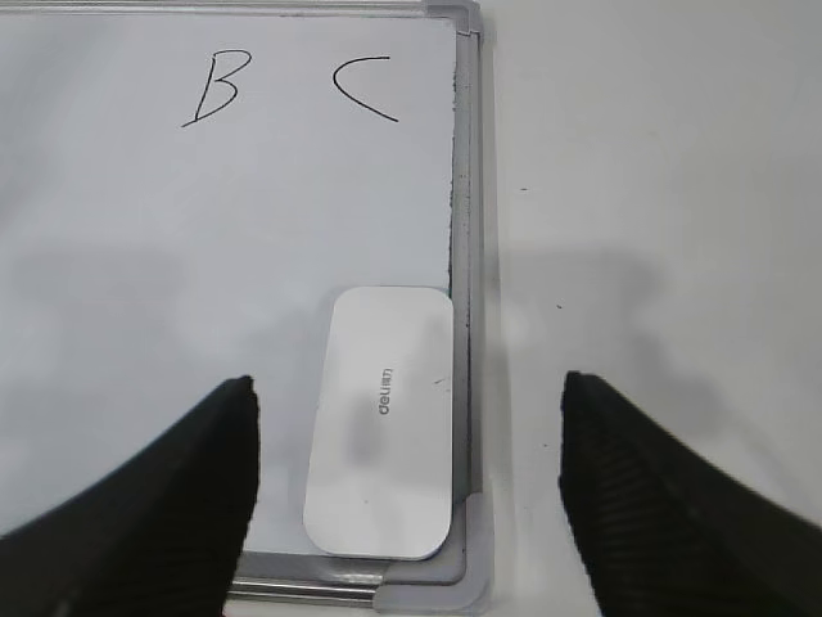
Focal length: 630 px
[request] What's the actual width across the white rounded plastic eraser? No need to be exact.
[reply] ~6 centimeters
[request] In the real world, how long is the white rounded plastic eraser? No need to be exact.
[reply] ~13 centimeters
